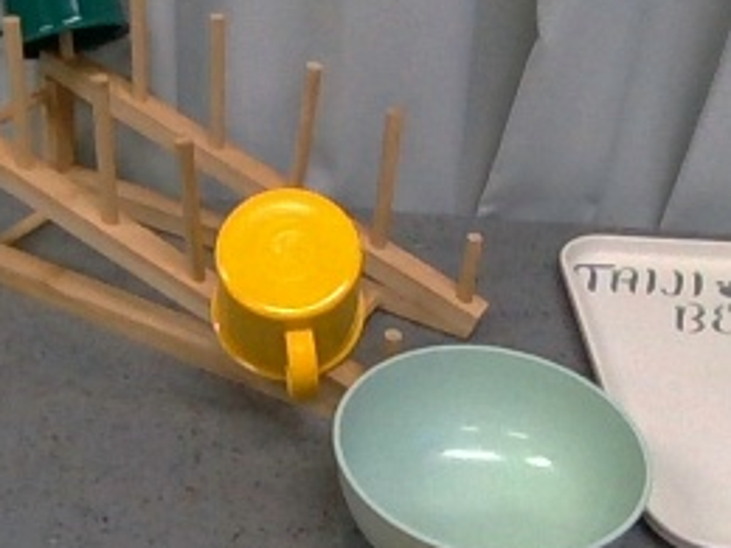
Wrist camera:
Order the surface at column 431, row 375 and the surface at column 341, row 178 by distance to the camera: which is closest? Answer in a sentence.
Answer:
The surface at column 431, row 375 and the surface at column 341, row 178 differ in depth, and the closer of them is the surface at column 431, row 375.
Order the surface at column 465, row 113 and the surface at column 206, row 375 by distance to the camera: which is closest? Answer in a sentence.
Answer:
The surface at column 465, row 113 and the surface at column 206, row 375 differ in depth, and the closer of them is the surface at column 206, row 375.
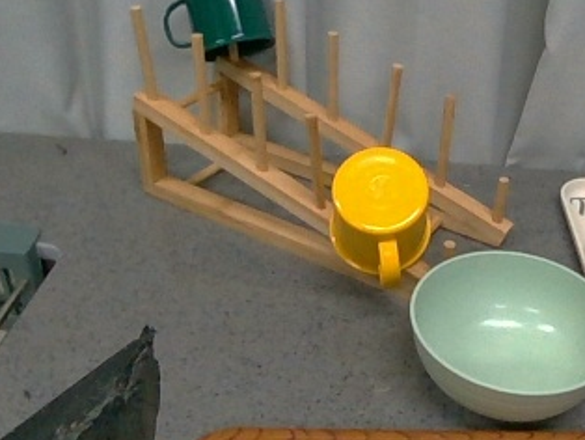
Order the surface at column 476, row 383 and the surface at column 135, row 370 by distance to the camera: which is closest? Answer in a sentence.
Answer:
The surface at column 476, row 383 and the surface at column 135, row 370 differ in depth, and the closer of them is the surface at column 135, row 370.
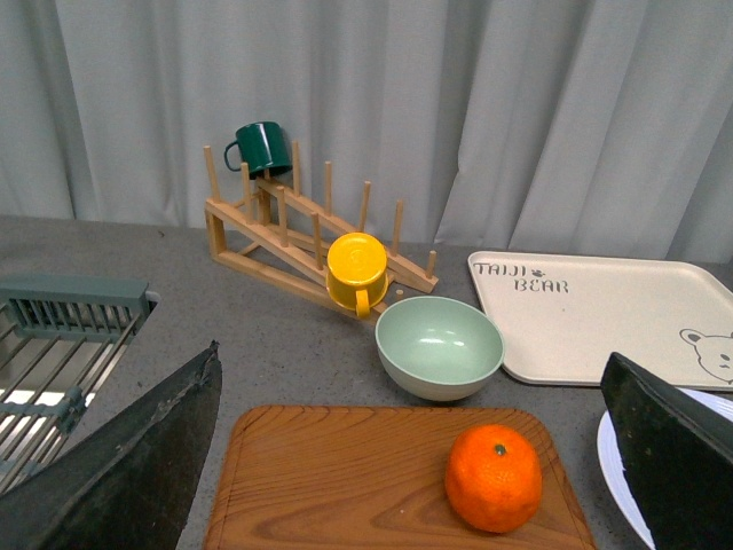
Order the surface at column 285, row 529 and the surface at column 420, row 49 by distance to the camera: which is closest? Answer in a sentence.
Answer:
The surface at column 285, row 529 and the surface at column 420, row 49 differ in depth, and the closer of them is the surface at column 285, row 529.
